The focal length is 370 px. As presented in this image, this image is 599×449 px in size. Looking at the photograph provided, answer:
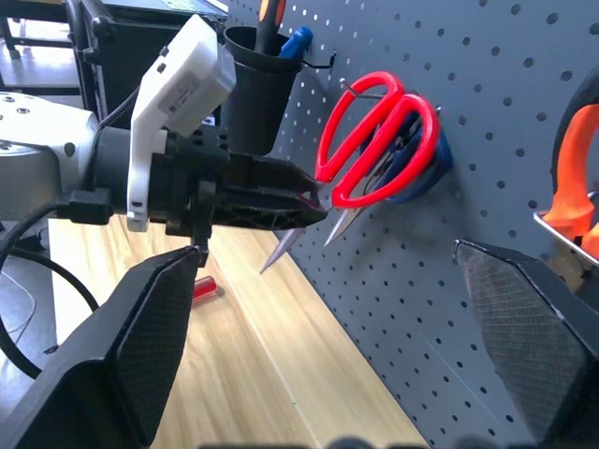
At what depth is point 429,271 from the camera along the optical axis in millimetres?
304

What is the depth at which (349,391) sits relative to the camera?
0.371 meters

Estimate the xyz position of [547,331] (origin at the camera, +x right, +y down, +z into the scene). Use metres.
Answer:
(0.047, 0.020, 0.068)

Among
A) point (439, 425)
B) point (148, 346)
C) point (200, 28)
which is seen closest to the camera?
point (148, 346)

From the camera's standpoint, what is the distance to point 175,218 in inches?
8.17

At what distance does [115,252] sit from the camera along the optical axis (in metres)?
0.469

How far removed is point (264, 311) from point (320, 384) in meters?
0.107

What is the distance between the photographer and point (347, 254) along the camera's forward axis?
15.82 inches

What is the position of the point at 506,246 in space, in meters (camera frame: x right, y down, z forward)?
(0.141, 0.014, 0.244)

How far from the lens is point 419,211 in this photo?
0.987ft

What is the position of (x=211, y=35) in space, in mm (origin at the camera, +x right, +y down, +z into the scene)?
(-37, -84, 163)

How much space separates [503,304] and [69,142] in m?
0.195

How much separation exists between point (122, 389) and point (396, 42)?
30.8 centimetres

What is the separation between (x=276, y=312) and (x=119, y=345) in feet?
1.249

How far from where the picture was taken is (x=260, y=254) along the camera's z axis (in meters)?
0.512

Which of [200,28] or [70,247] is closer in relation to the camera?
[200,28]

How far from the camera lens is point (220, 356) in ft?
1.238

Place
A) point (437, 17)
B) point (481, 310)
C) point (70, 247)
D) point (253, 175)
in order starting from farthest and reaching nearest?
point (70, 247), point (437, 17), point (253, 175), point (481, 310)

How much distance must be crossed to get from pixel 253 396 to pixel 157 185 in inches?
9.60

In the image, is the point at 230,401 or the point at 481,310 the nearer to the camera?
the point at 481,310

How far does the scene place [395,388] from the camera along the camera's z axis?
372mm

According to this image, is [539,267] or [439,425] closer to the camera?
[539,267]

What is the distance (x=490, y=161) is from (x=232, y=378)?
0.296m
